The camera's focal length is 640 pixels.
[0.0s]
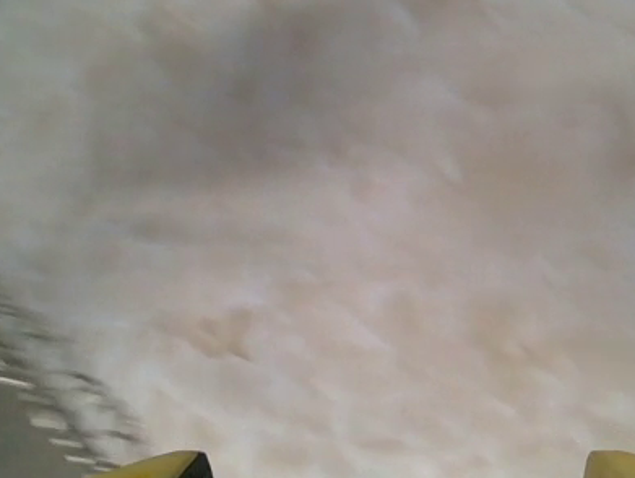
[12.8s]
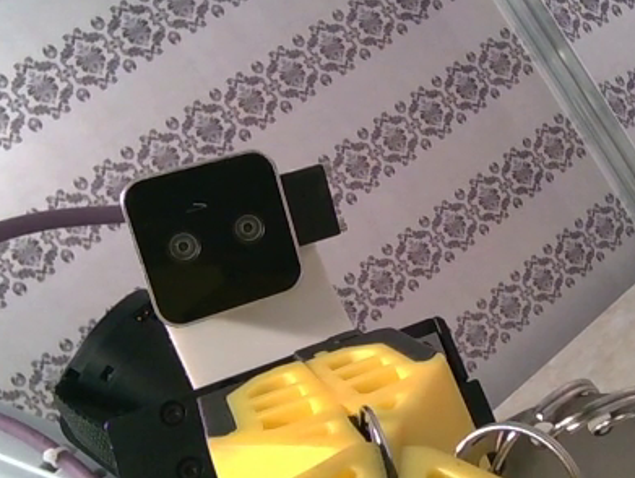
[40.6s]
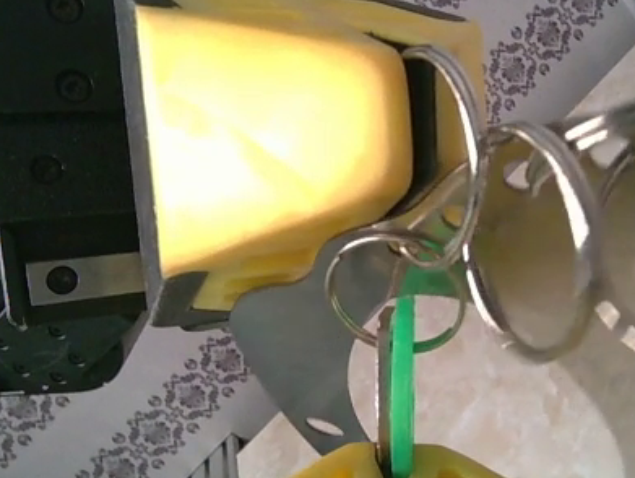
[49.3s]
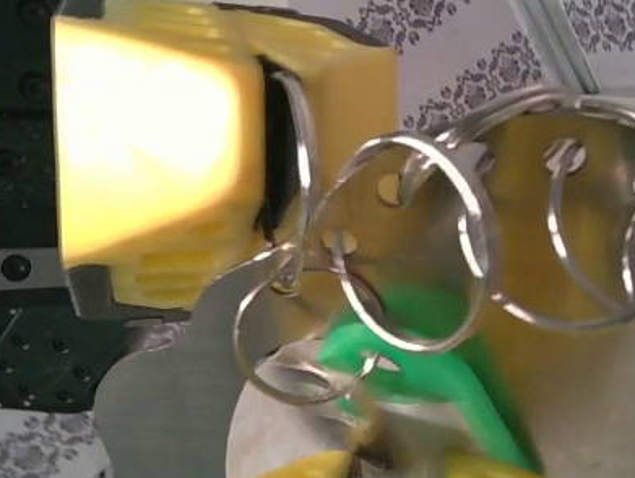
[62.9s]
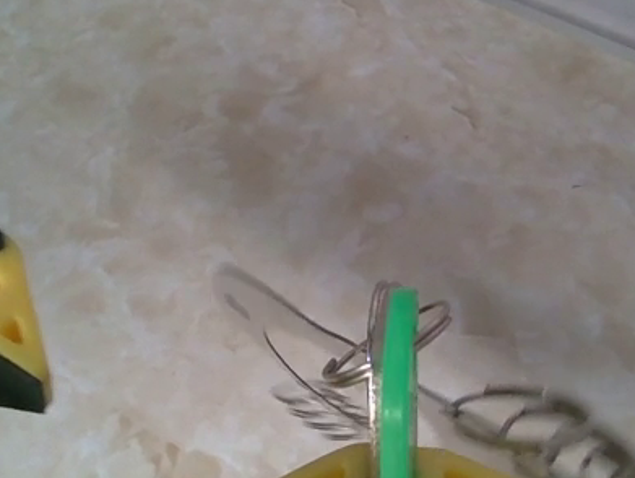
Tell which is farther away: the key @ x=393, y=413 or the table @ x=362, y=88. The table
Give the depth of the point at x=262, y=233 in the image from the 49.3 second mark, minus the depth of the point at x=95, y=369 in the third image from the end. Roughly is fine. -16cm
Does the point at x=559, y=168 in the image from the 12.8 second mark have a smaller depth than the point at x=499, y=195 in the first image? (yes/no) No
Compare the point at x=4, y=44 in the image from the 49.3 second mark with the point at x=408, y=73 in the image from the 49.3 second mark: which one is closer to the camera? The point at x=4, y=44 in the image from the 49.3 second mark
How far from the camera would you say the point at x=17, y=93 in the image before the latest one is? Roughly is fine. 14cm
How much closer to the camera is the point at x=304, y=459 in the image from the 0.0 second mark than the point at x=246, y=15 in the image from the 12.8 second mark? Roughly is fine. 49cm
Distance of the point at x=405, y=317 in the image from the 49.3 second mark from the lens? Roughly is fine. 8cm
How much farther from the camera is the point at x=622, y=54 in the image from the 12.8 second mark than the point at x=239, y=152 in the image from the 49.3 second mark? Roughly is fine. 66cm
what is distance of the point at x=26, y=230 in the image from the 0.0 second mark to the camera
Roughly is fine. 53cm
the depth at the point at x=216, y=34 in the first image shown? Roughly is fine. 43cm
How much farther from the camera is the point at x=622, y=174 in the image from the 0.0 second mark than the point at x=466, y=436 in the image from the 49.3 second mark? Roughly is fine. 14cm
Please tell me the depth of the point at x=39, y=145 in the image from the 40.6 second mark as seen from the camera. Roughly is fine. 13cm
